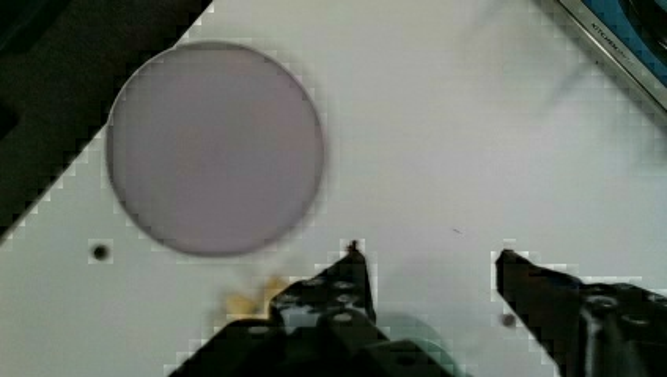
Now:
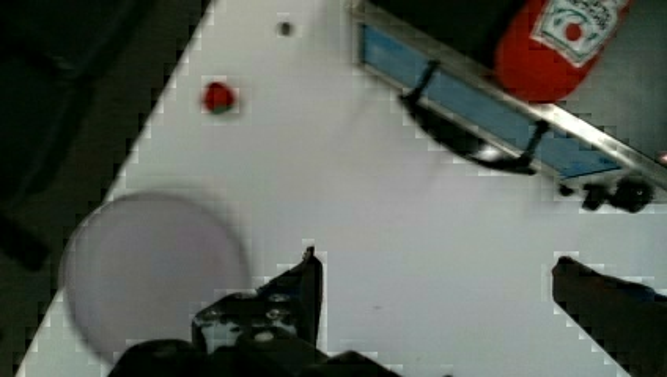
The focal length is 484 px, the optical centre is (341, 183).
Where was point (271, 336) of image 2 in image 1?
on the gripper
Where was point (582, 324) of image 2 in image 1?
on the gripper
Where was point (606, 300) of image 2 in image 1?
on the gripper
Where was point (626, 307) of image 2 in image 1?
on the gripper
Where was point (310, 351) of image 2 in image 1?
on the gripper
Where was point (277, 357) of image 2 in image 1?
on the gripper
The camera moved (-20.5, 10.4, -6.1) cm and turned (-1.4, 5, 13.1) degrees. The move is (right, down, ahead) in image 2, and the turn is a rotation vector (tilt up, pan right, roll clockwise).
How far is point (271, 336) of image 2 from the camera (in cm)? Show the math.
Match in image 1: it moves with the camera, so can't triangulate
Estimated depth: about 10.0 cm
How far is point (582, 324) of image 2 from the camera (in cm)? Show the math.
Match in image 1: it moves with the camera, so can't triangulate
Estimated depth: about 15.3 cm
